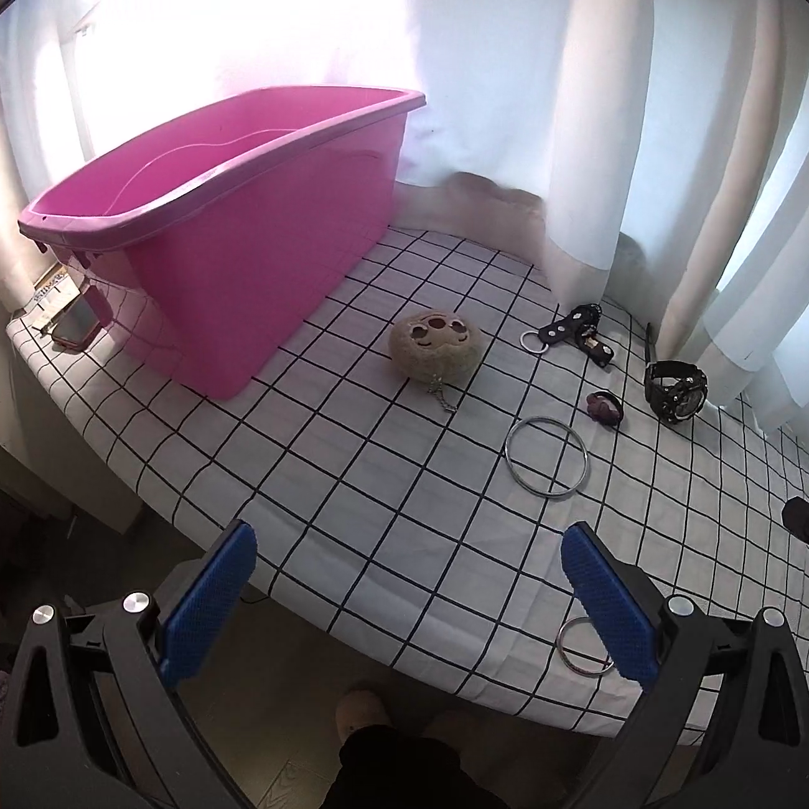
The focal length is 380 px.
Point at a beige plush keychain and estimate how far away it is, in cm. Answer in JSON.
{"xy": [435, 346], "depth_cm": 29.1}
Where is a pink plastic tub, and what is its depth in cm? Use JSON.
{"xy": [221, 223], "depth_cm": 17.2}
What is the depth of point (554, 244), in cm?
35.4
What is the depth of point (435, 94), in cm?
30.2
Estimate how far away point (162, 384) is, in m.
0.295
